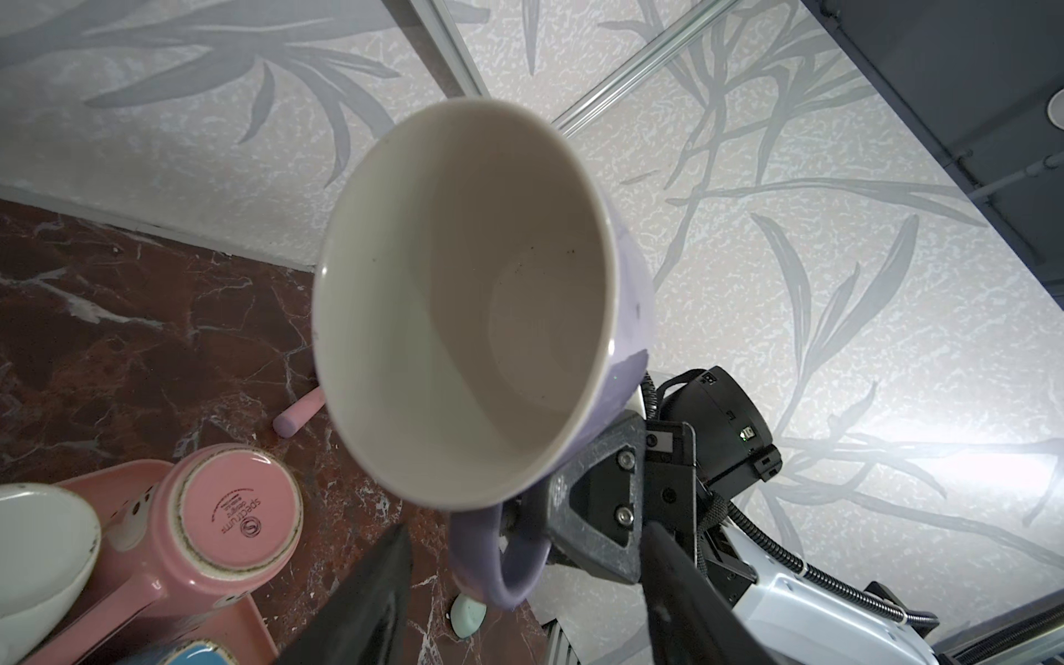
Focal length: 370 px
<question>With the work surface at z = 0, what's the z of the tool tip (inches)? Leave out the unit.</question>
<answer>12.3</answer>
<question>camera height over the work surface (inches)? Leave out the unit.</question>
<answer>14.0</answer>
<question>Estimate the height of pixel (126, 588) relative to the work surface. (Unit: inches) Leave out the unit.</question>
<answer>3.7</answer>
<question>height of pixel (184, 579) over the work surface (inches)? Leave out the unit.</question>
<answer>4.4</answer>
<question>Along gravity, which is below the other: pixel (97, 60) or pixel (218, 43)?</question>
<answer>pixel (97, 60)</answer>
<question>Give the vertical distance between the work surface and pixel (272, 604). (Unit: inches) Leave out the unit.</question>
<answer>0.0</answer>
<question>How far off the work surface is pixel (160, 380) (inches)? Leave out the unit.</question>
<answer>0.0</answer>
